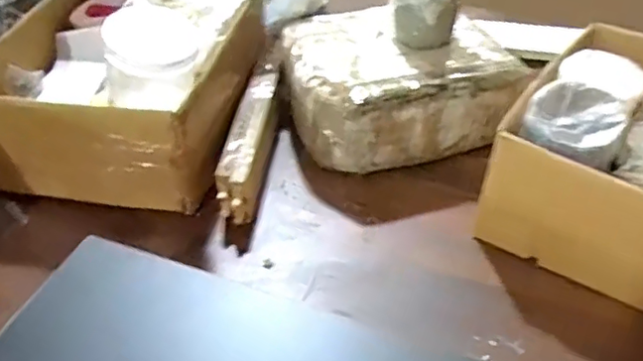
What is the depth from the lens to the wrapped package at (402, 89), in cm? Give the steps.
Opposite edges: (284, 76), (534, 76)
Real span across the line of sight: about 27.9 cm
Span in the image = 534 - 284 = 250 px
Focal length: about 610 px
Depth = focal length * real span / span in the image = 610 * 27.9 / 250 = 68.1 cm
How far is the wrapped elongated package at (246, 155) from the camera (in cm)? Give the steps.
Opposite edges: (269, 65), (232, 222)
Real span across the line of sight: about 17.8 cm
Span in the image = sqrt((269 - 232)^2 + (222 - 65)^2) = 161 px
Depth = focal length * real span / span in the image = 610 * 17.8 / 161 = 67.4 cm
